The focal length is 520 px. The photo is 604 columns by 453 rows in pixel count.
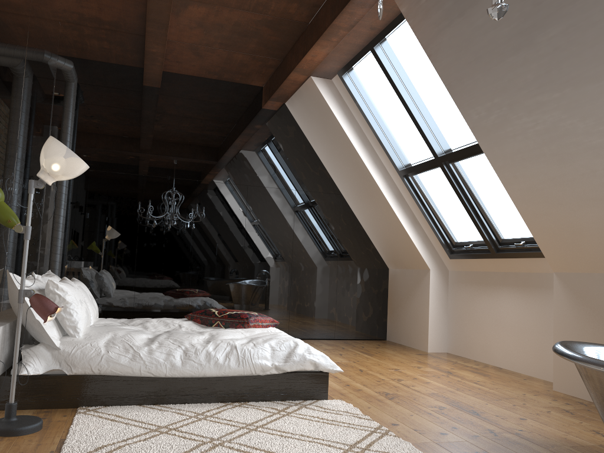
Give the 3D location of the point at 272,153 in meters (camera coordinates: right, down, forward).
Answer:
(-0.40, -0.99, 7.04)

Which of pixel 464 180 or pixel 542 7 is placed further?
pixel 464 180

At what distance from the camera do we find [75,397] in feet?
10.5

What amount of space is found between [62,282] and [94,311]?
0.85m

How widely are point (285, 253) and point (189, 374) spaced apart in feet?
12.1

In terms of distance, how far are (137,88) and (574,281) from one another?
210 inches

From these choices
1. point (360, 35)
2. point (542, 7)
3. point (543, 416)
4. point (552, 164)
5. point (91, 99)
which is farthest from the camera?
point (91, 99)

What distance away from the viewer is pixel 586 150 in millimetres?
3535

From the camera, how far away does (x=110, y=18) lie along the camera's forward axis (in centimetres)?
531

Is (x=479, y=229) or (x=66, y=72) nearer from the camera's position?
(x=479, y=229)

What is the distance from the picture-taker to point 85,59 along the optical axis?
6.40 m

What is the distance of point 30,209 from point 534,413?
3477 mm

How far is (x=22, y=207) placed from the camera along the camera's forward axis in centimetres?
436

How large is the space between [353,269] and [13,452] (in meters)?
5.30

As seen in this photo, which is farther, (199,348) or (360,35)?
(360,35)

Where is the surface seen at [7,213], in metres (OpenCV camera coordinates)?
(-1.58, -0.07, 2.80)

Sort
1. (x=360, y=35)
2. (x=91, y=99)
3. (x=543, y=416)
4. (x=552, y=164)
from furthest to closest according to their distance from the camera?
(x=91, y=99) > (x=360, y=35) > (x=552, y=164) > (x=543, y=416)

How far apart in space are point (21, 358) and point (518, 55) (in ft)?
13.2

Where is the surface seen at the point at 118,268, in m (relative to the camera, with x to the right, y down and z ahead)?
(-2.23, 0.51, 6.36)

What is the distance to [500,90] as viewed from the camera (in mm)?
3854

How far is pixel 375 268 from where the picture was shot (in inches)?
291

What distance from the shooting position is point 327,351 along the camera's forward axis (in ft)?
19.8

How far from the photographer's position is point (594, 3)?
9.59 ft
